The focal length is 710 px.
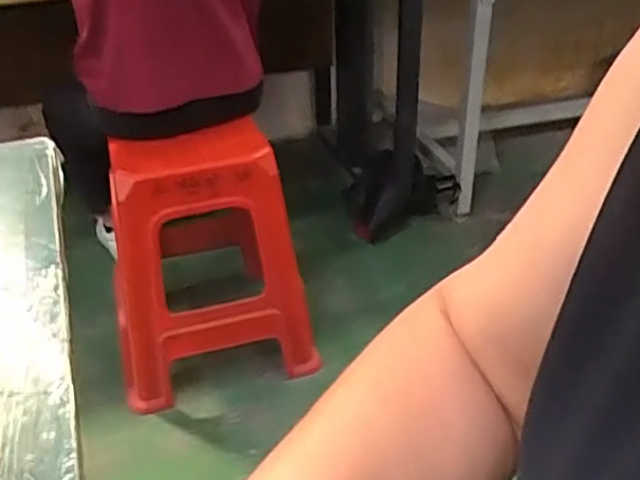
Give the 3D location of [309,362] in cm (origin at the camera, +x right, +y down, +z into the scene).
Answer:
(-2.2, 25.2, 146.5)

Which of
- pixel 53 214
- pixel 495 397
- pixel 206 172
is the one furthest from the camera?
pixel 206 172

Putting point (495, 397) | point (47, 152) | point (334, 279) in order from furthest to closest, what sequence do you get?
point (334, 279), point (47, 152), point (495, 397)

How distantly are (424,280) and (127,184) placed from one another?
3.200ft

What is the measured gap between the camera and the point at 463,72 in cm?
203.1

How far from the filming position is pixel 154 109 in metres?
1.206

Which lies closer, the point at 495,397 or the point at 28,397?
the point at 495,397

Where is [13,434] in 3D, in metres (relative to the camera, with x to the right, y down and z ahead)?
(-0.156, 0.099, 0.361)

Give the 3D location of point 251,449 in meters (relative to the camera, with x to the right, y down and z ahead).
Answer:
(-0.123, 0.377, 1.273)

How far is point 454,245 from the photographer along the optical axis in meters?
1.914

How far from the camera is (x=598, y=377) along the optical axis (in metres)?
0.210

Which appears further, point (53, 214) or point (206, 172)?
point (206, 172)

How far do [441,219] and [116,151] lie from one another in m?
1.034

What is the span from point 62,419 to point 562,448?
0.258 metres

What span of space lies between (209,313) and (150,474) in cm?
29.5

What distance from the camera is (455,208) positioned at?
2013 mm

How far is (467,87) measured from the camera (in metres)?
2.083

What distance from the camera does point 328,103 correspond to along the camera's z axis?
2604 millimetres

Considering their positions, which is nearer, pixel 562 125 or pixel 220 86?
pixel 220 86

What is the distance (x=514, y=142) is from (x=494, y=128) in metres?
0.117

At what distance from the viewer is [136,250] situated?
1257mm

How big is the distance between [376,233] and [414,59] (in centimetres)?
51.1

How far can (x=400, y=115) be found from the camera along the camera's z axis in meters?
1.937
